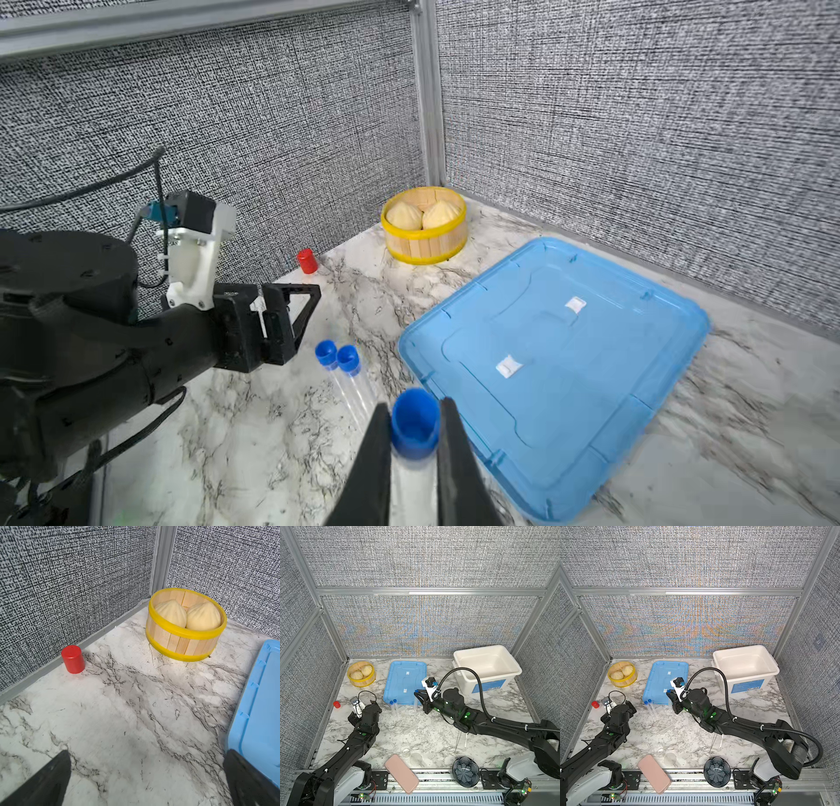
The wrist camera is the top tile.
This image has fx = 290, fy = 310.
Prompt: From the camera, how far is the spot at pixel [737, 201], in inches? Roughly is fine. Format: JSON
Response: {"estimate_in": 15}

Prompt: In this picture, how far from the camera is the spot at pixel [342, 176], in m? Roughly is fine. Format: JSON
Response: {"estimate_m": 0.65}

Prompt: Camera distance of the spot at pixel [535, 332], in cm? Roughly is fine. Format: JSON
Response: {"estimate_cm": 39}

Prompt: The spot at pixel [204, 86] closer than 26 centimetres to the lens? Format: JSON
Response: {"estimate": false}

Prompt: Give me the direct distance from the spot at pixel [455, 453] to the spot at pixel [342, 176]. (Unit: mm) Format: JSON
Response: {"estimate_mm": 635}

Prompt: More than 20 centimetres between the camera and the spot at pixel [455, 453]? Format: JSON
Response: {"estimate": false}

